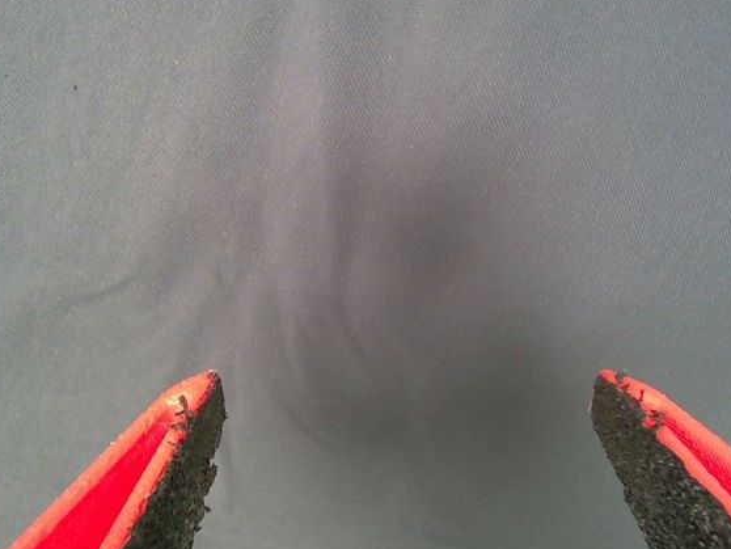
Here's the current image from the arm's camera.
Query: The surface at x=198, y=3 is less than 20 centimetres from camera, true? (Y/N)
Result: Y.
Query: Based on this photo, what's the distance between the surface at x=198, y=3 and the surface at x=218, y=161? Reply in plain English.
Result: As the crow flies, the surface at x=198, y=3 to the surface at x=218, y=161 is 4.4 centimetres.
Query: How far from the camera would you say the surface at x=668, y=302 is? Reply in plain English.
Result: The z-distance from the camera to the surface at x=668, y=302 is 19.5 centimetres.
